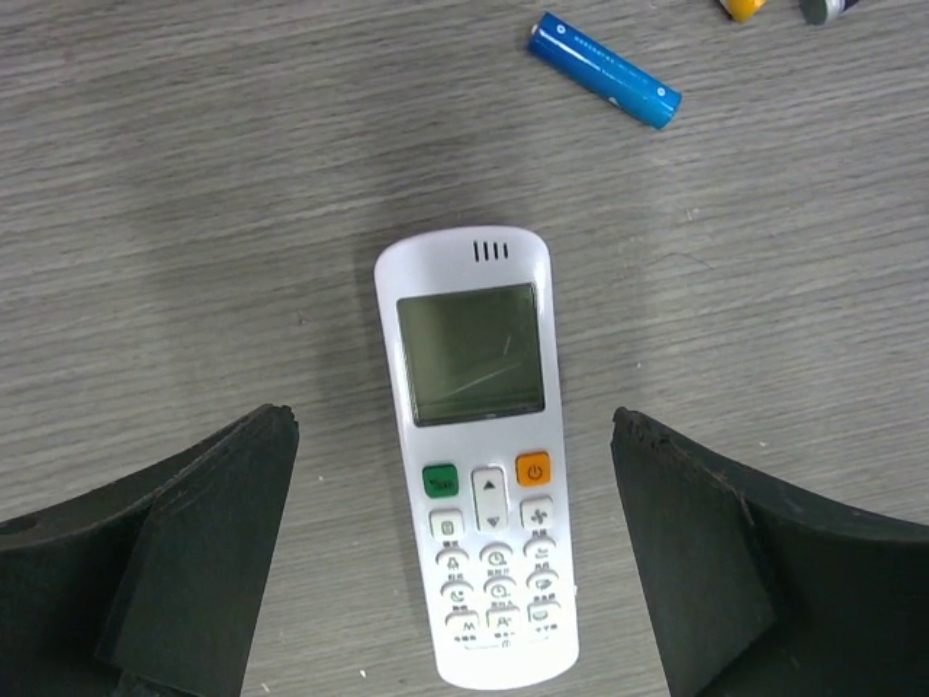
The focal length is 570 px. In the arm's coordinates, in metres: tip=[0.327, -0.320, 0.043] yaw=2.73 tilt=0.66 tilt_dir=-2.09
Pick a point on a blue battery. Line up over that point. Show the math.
Blue battery: pixel (556, 42)
Where the gripper would land: (451, 412)
Gap right in the picture ≈ 0.028 m
Gap up in the picture ≈ 0.095 m
Picture right, in the arm's axes = (cos(yaw), sin(yaw)) = (cos(2.73), sin(2.73)) = (-0.916, 0.400)
Picture up, in the arm's axes = (-sin(yaw), cos(yaw)) = (-0.400, -0.916)
Move = gap right × picture right + gap up × picture up = 0.028 × (-0.916, 0.400) + 0.095 × (-0.400, -0.916) = (-0.064, -0.076) m
Target = tip + move = (0.327, -0.320) + (-0.064, -0.076) = (0.263, -0.396) m
Length of the move = √((-0.064)² + (-0.076)²) = 0.099 m
Lined up already (within 0.02 m)? 0.099 ≥ 0.02, so no
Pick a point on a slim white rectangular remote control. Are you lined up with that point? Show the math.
Slim white rectangular remote control: pixel (462, 291)
Where the gripper would land: (451, 412)
Gap right in the picture ≈ 0.003 m
Gap up in the picture ≈ 0.033 m
Picture right, in the arm's axes = (cos(yaw), sin(yaw)) = (cos(2.73), sin(2.73)) = (-0.916, 0.400)
Picture up, in the arm's axes = (-sin(yaw), cos(yaw)) = (-0.400, -0.916)
Move = gap right × picture right + gap up × picture up = 0.003 × (-0.916, 0.400) + 0.033 × (-0.400, -0.916) = (-0.016, -0.029) m
Target = tip + move = (0.327, -0.320) + (-0.016, -0.029) = (0.311, -0.349) m
Length of the move = √((-0.016)² + (-0.029)²) = 0.033 m
Lined up (within 0.02 m)? 0.033 ≥ 0.02, so no
